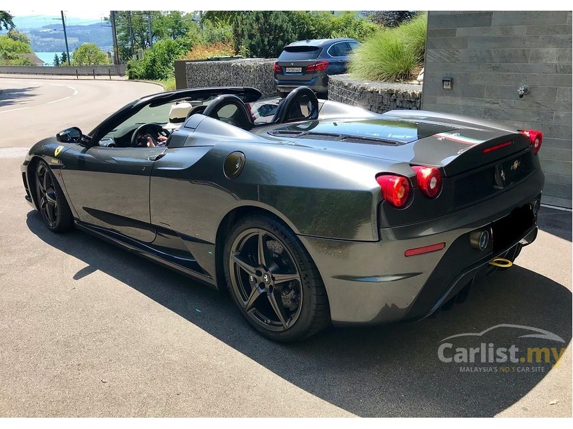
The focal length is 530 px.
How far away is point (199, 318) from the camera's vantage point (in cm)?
337

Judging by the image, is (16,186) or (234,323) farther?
(16,186)

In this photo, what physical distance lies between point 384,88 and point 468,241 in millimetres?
6119

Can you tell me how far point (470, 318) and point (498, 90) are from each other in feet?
13.4

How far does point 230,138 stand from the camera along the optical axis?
3201 mm

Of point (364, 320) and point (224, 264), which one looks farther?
point (224, 264)

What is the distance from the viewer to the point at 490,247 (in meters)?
2.80

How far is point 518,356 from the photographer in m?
2.86

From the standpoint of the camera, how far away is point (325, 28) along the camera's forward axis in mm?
28188

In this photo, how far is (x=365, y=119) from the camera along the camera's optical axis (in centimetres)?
380

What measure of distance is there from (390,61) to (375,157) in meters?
7.62

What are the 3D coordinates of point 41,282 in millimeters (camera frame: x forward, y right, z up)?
(3971, -1844, -512)

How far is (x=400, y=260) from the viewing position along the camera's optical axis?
247 centimetres

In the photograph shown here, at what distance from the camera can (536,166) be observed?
3.32 metres

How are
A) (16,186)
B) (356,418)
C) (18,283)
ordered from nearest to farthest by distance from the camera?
(356,418), (18,283), (16,186)

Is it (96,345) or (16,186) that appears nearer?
(96,345)

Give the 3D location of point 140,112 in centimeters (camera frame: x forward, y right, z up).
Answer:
(409, -113, 80)

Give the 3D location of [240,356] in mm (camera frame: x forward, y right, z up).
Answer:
(2938, -254, -794)

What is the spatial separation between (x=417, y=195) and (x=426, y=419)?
1025 millimetres

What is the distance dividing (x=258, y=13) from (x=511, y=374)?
21710mm

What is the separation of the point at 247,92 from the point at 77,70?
172 feet

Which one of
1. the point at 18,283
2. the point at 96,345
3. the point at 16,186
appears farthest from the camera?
the point at 16,186

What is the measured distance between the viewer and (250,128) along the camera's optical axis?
362 cm
